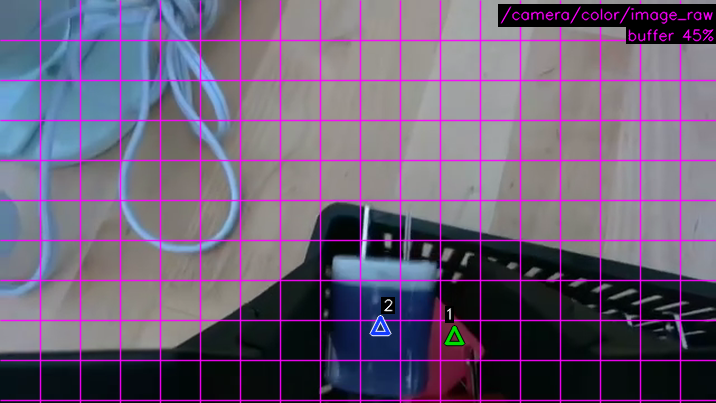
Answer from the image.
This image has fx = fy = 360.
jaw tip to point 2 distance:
0.9 inches.
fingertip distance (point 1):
1.3 inches.
